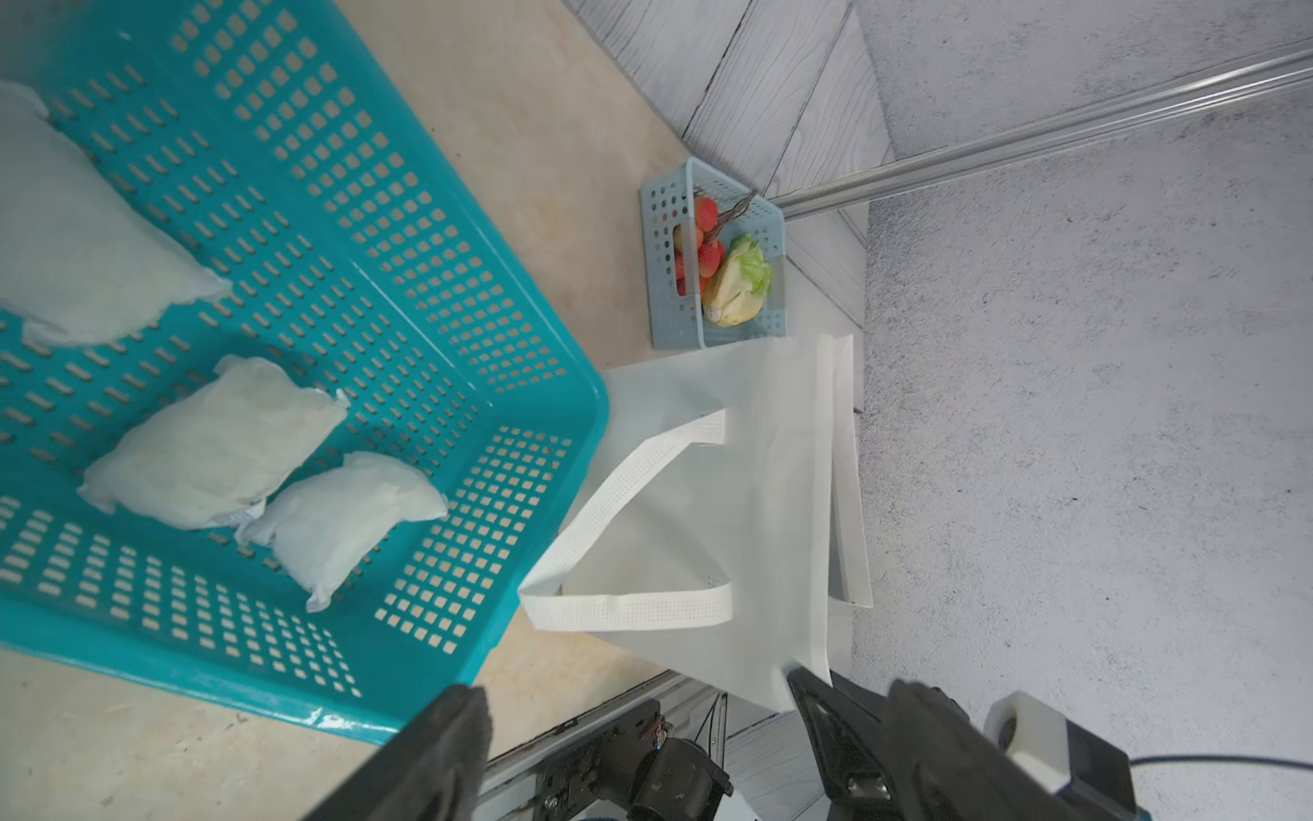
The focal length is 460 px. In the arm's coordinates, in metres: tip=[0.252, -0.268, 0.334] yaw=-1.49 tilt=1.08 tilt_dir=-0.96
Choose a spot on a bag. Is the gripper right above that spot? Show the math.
Bag: at (699, 585)
Going straight down, the gripper lands at: (208, 532)
Gap right in the picture: about 0.192 m
Gap up in the picture: about -0.047 m
Picture right, in the arm's axes = (cos(yaw), sin(yaw)) = (cos(-1.49), sin(-1.49)) = (0.081, -0.997)
Picture up, in the arm's axes = (-sin(yaw), cos(yaw)) = (0.997, 0.081)
Move = gap right * picture right + gap up * picture up = 0.192 * (0.081, -0.997) + (-0.047) * (0.997, 0.081) = (-0.031, -0.195) m
Target = tip + move = (0.252, -0.268) + (-0.031, -0.195) = (0.221, -0.463) m
Distance to move = sqrt((-0.031)^2 + (-0.195)^2) = 0.197 m
Lined up (within 0.02 m)? 0.197 >= 0.02, so no
